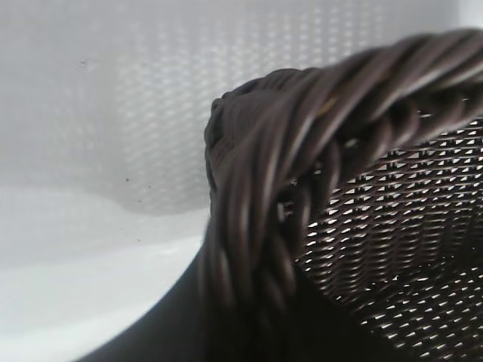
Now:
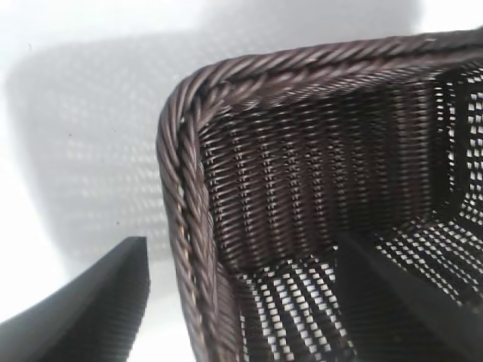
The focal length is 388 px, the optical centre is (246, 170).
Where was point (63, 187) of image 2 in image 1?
[64, 127]
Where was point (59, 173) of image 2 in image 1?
[61, 110]
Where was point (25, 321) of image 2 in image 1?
on the gripper
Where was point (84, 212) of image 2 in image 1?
[86, 161]
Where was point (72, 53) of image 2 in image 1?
out of view
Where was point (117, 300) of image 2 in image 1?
on the gripper
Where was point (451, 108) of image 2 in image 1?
out of view
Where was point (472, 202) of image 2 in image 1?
out of view
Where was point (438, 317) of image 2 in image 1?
on the gripper
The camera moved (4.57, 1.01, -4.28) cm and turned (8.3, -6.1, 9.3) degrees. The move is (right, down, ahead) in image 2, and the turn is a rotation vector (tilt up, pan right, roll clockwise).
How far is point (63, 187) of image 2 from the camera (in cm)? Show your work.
In image 1: (64, 127)
Lens distortion: small
With the camera's turn undone = (64, 127) rotated by (-8.3, 6.1, -9.3) degrees = (112, 209)
Shift in x = 112 − 63 = 49 px
Pixels from centre = 112 − 246 = -134 px
Depth = (focal length × move right − pixels from centre × move ahead) / shift = (388 × 4.57 − (-134) × (-4.28)) / 49 = (1773.16 − 573.52) / 49 = 1199.64 / 49 = 24.5 cm
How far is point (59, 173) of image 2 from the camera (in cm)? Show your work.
In image 1: (61, 110)
Lens distortion: small
With the camera's turn undone = (61, 110) rotated by (-8.3, 6.1, -9.3) degrees = (108, 194)
Shift in x = 108 − 59 = 49 px
Pixels from centre = 108 − 246 = -138 px
Depth = (focal length × move right − pixels from centre × move ahead) / shift = (388 × 4.57 − (-138) × (-4.28)) / 49 = (1773.16 − 590.64) / 49 = 1182.52 / 49 = 24.1 cm
